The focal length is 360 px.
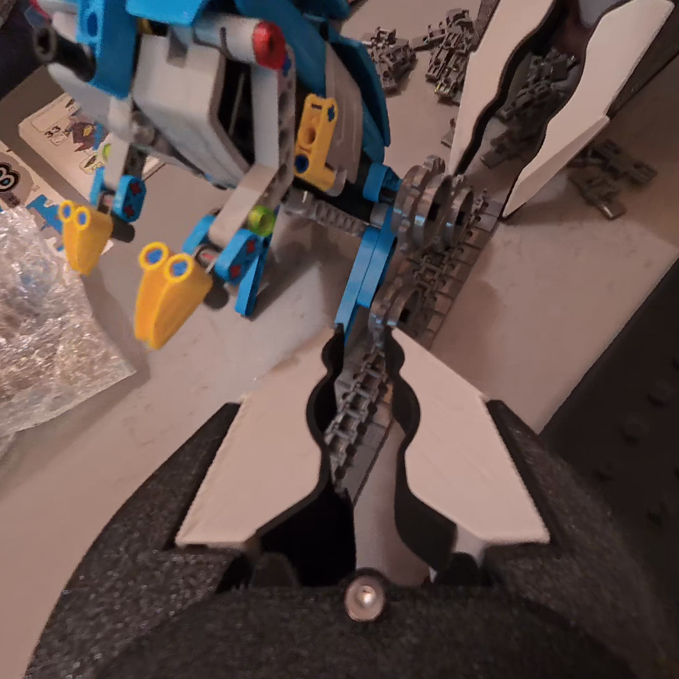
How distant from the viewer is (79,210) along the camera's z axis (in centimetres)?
12.1

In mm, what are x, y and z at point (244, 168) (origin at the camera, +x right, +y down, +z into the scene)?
(-27, -51, 117)

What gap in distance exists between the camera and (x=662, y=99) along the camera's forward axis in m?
0.234

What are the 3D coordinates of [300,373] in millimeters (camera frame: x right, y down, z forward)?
(-10, 10, 106)

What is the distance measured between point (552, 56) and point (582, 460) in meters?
0.277

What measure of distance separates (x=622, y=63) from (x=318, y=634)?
239 mm

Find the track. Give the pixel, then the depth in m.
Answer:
(358, 403), 0.191 m

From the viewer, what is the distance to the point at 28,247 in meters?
0.229

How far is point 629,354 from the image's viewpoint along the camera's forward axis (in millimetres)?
162

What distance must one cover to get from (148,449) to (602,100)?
289 millimetres

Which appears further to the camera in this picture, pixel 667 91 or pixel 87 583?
pixel 667 91

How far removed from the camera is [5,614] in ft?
0.606

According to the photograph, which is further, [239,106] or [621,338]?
[621,338]

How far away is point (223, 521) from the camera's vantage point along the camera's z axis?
66mm

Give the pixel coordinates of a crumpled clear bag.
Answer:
(7, 329)

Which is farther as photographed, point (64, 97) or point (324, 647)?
point (64, 97)

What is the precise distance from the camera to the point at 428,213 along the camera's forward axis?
155 millimetres

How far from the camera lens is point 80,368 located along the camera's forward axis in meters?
0.209
